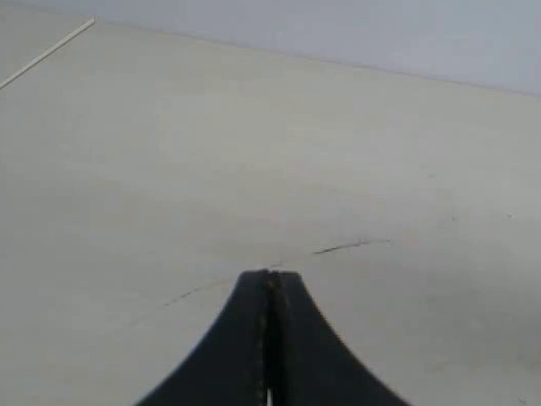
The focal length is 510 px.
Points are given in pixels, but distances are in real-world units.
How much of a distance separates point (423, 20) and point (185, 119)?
0.321 m

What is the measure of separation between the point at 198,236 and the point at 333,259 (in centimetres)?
10.3

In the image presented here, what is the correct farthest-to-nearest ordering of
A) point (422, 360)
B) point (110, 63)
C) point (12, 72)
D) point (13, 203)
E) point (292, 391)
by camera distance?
point (110, 63) > point (12, 72) > point (13, 203) > point (422, 360) > point (292, 391)

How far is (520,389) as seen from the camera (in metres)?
0.311

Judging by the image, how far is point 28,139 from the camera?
1.498ft

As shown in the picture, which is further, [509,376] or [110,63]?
[110,63]

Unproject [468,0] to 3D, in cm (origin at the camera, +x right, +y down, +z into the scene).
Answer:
(23.1, -23.6, 58.7)

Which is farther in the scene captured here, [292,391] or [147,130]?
[147,130]

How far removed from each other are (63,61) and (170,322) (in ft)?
1.306

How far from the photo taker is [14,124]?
474 millimetres

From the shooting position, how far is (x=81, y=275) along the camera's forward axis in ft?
1.129

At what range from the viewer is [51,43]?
0.619 metres

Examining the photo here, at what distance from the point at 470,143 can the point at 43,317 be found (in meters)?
0.432

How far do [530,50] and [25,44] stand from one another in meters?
0.610

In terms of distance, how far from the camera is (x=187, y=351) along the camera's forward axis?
0.308 m

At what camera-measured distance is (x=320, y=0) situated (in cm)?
61.6

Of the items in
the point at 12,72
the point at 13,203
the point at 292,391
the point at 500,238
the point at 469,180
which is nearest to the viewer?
the point at 292,391

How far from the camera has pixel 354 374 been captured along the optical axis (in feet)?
0.253

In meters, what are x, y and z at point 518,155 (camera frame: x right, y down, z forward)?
(0.254, -0.049, 0.524)

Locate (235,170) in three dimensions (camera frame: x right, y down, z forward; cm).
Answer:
(-3.1, -2.9, 45.3)

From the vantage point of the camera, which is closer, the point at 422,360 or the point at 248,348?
the point at 248,348

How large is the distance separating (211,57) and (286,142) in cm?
20.7

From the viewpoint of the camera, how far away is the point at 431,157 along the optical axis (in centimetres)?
50.5
